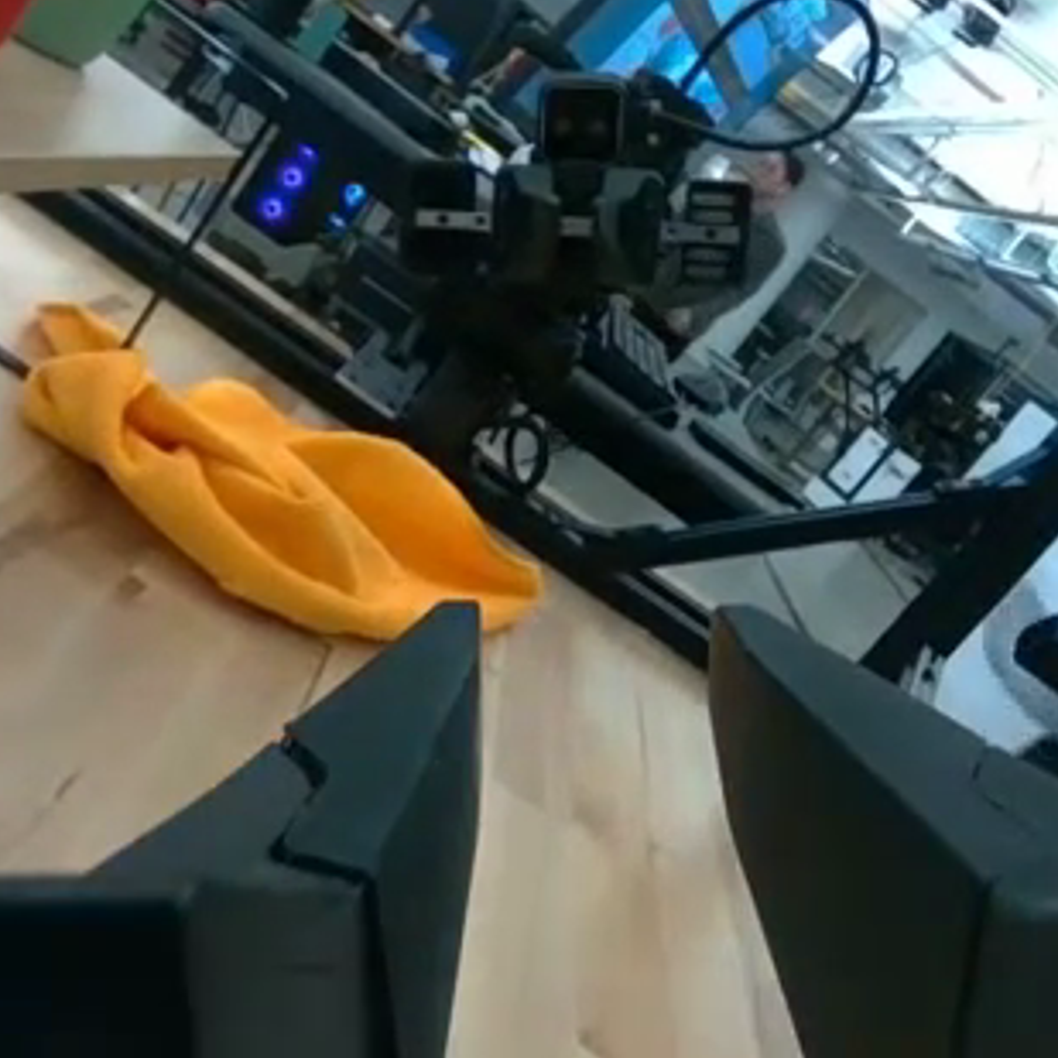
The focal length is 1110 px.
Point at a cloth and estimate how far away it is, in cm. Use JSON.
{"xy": [320, 518], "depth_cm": 57.9}
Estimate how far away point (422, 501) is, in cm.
74.7
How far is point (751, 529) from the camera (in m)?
1.007
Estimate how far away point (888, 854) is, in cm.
6.8
